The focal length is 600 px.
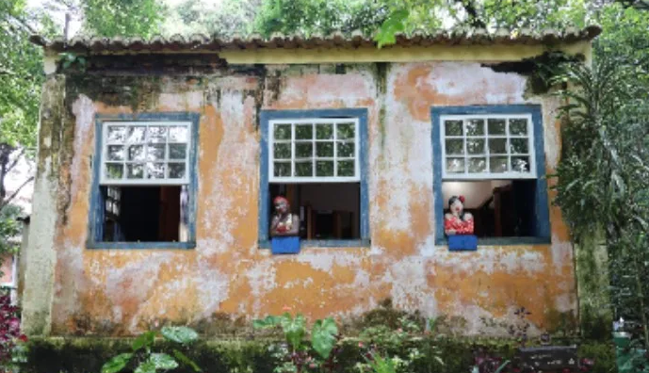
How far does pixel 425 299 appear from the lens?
7.12 m

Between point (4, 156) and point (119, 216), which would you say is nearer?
point (119, 216)

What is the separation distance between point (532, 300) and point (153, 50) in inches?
218

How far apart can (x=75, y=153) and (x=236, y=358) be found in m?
3.28

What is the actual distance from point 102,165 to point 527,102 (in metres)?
5.36

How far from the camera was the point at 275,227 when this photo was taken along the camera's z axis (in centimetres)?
740

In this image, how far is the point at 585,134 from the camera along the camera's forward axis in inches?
263

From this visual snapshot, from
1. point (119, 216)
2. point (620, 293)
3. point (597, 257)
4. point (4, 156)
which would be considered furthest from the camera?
point (4, 156)

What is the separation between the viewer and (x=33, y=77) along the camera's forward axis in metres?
12.6

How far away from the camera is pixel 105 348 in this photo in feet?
23.7

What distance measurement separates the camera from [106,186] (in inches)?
303

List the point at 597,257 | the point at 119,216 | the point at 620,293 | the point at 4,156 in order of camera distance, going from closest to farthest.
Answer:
1. the point at 620,293
2. the point at 597,257
3. the point at 119,216
4. the point at 4,156

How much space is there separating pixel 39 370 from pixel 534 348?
5674 millimetres

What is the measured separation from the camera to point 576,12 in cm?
1113

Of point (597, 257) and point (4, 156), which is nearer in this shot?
point (597, 257)

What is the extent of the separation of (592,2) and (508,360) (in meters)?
8.03

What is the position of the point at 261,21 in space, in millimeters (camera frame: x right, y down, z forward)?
(-1580, -4146, 15150)

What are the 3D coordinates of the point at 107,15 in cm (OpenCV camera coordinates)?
(-444, -351, 1248)

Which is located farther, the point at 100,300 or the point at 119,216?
the point at 119,216

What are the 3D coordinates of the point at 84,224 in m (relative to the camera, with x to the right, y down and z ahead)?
(-2.98, 0.47, 7.55)

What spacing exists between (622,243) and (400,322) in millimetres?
2593

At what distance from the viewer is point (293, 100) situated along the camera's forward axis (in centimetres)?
759

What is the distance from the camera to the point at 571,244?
703 centimetres
